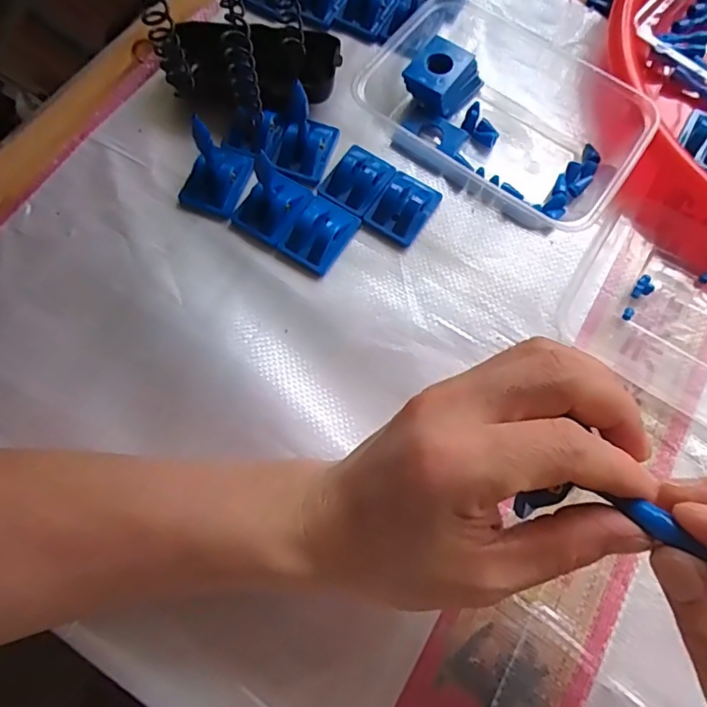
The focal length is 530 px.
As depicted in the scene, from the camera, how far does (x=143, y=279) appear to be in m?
0.31

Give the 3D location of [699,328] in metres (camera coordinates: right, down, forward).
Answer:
(0.206, -0.016, 0.306)

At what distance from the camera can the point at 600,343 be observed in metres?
0.30

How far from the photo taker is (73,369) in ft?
0.94

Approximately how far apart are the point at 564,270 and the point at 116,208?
27.9cm

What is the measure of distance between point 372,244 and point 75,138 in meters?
0.21

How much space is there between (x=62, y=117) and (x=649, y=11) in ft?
1.31

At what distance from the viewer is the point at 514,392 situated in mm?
181

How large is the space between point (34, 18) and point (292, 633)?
1186 millimetres

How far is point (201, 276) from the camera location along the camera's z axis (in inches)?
12.16

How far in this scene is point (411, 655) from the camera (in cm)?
26.0

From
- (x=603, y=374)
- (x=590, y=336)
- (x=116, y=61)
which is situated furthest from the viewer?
(x=116, y=61)

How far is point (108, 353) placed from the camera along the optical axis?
29.3 centimetres

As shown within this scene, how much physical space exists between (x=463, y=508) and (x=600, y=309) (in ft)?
0.64

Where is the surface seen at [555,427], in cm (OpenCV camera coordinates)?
(6.6, 2.4, 17.3)

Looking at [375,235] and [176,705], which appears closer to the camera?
[176,705]

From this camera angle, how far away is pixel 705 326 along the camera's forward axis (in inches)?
12.04

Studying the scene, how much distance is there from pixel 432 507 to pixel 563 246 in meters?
0.22

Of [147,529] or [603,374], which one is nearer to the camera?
[603,374]

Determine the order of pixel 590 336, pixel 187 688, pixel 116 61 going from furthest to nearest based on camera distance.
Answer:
1. pixel 116 61
2. pixel 590 336
3. pixel 187 688

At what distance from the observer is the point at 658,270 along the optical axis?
1.029 feet

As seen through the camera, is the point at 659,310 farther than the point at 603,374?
Yes

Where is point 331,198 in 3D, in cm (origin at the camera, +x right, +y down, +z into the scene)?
(-1.3, -9.8, 32.4)
